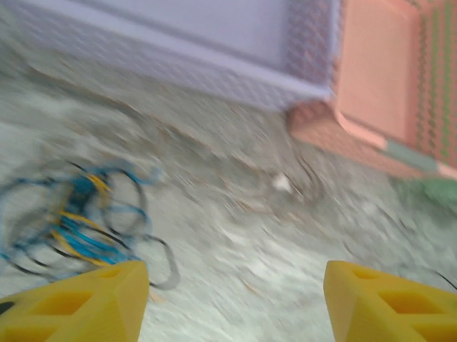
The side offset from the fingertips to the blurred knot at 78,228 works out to 12.3 cm to the left.
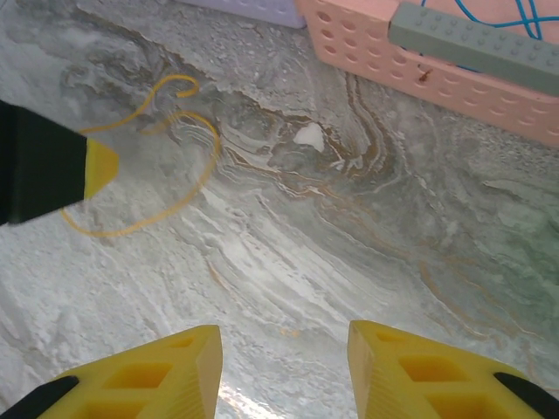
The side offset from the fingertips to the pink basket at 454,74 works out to 8.7 cm to the right.
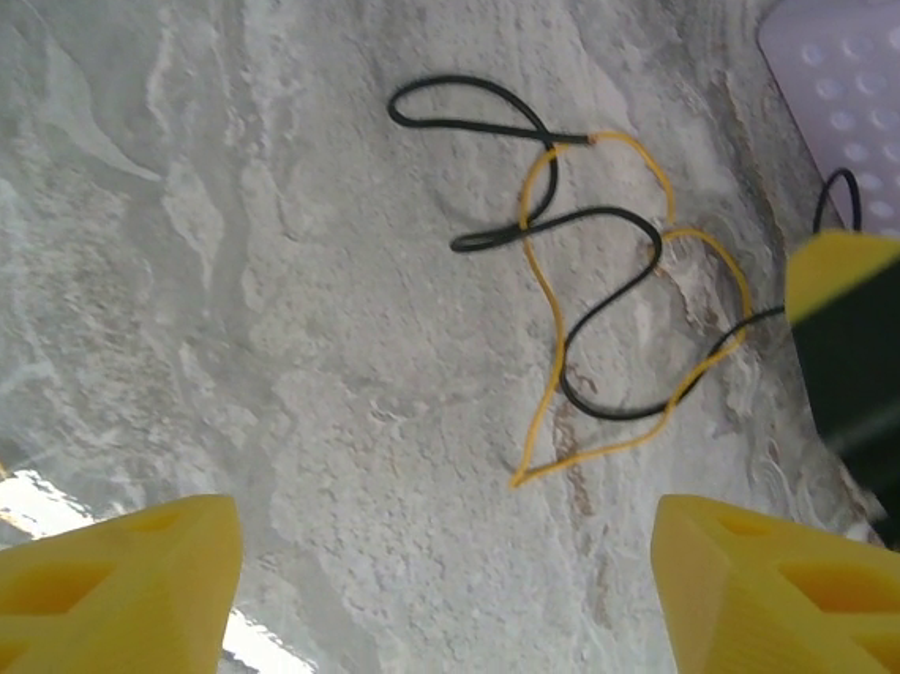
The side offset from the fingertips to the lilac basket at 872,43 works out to 13.6 cm to the right.
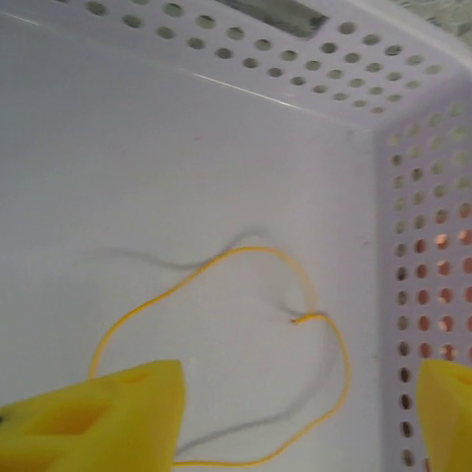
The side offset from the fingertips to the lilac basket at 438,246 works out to 7.9 cm to the right.
